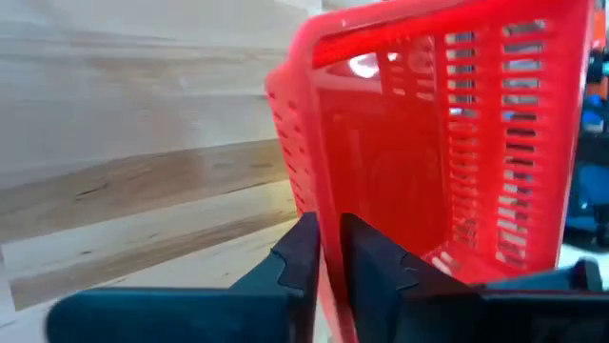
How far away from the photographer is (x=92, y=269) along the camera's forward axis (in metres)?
0.218

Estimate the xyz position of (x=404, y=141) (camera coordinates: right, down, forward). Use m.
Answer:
(0.064, -0.022, 0.202)

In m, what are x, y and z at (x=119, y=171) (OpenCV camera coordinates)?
(-0.138, -0.002, 0.225)

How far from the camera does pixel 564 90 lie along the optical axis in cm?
16.3

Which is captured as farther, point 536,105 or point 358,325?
point 536,105

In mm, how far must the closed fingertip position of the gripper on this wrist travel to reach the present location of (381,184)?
95

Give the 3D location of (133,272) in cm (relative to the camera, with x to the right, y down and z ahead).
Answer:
(-13.3, 7.5, 23.6)

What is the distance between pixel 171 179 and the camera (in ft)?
0.821

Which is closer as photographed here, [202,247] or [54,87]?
[54,87]

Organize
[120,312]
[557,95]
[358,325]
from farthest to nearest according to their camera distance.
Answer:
[557,95] > [358,325] > [120,312]

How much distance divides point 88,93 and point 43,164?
0.055 metres

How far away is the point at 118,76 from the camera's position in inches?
8.70

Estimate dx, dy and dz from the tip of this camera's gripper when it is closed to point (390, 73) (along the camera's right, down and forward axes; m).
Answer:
(0.040, -0.080, 0.076)

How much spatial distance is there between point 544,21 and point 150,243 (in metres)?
0.294

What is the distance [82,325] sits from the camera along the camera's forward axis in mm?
34

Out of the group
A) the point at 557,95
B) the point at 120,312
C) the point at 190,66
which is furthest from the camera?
the point at 190,66

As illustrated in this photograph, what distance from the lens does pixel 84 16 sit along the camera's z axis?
0.674 feet

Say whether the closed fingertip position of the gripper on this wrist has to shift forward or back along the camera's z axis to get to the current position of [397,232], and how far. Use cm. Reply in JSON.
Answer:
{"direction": "forward", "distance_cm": 9.3}

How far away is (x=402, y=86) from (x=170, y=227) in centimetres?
20.7

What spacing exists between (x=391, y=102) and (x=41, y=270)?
251 mm

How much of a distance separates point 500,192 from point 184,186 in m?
0.238

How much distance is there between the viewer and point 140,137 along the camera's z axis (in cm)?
23.3

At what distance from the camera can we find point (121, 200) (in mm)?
227

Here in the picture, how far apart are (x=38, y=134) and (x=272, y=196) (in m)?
0.190

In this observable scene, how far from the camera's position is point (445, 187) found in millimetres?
224

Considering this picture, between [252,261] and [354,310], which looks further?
[252,261]

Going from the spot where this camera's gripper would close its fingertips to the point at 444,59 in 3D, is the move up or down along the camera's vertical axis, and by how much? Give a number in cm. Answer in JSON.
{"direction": "up", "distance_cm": 9.3}
